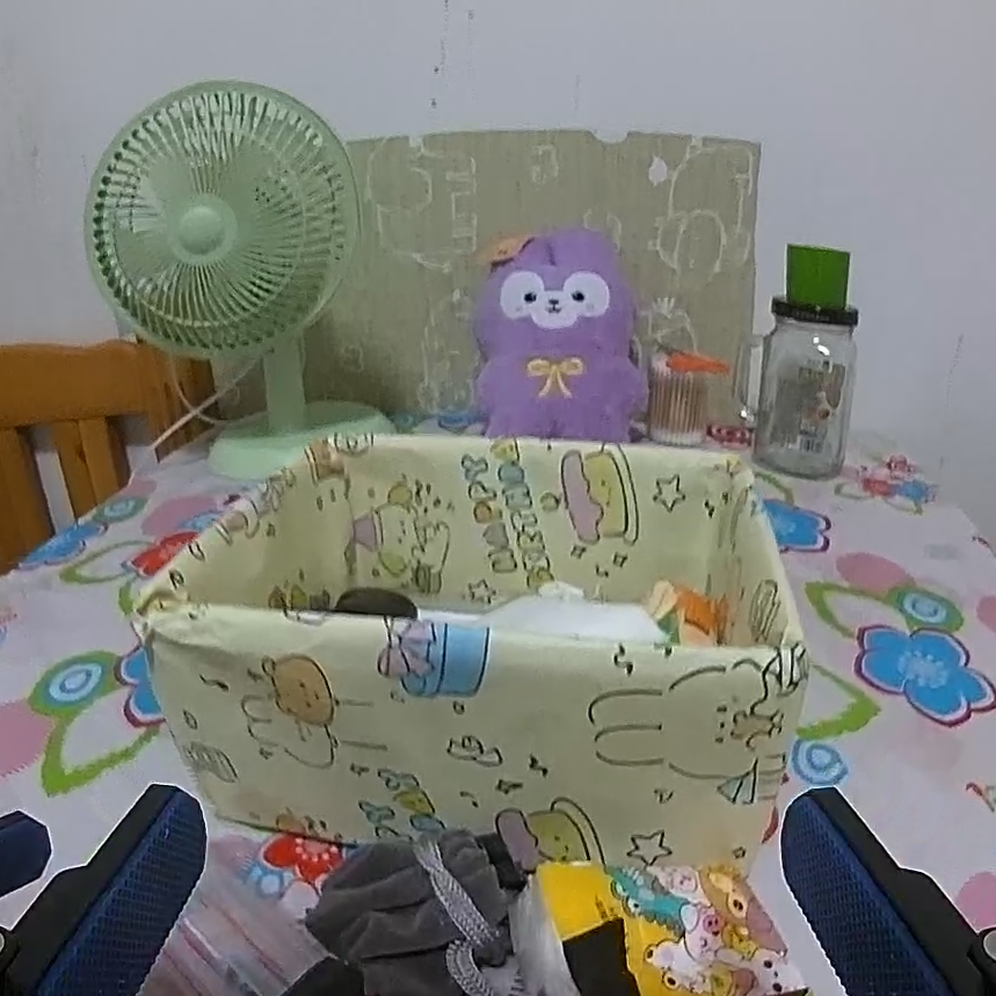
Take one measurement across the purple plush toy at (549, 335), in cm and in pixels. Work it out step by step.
Physical size ~ 13.1 cm
Opposite edges: (475, 335), (633, 335)
Size in pixels = 633 - 475 = 158 px
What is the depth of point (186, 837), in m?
0.100
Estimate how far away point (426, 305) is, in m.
0.651
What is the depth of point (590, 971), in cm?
14.5
